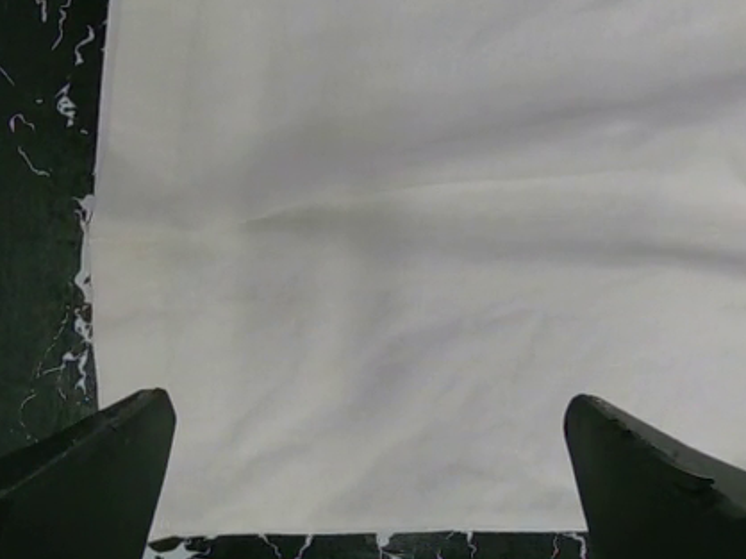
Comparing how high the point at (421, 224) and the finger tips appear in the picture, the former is higher.
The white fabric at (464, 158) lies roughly 14.3 centimetres from the fingertips.
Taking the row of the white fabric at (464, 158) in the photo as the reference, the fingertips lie below it.
